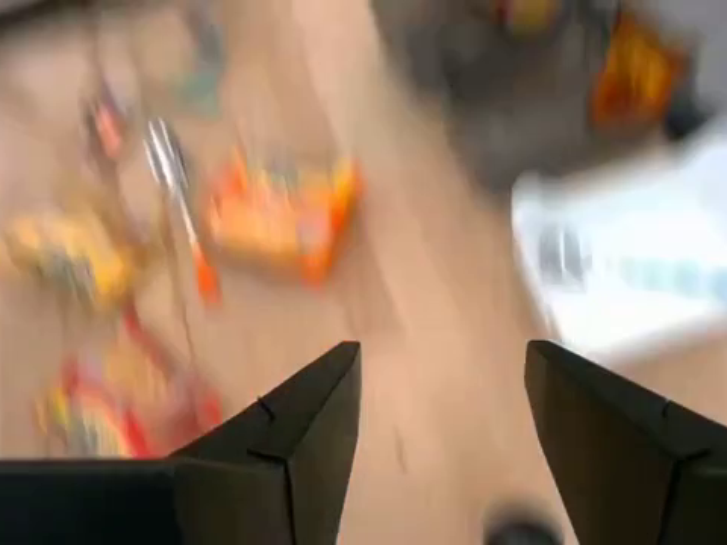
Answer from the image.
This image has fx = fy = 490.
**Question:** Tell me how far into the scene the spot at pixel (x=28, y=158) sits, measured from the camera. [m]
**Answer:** 0.643m

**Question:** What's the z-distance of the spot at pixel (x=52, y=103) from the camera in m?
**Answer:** 0.682m

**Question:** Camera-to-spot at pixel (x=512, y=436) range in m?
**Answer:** 0.385m

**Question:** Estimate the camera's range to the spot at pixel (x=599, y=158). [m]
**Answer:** 0.479m

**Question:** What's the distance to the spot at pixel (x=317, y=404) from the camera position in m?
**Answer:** 0.073m

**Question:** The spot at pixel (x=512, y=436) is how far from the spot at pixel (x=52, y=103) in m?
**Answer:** 0.713m

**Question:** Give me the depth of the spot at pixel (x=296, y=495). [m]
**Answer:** 0.062m

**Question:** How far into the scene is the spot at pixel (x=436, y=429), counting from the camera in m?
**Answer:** 0.400m

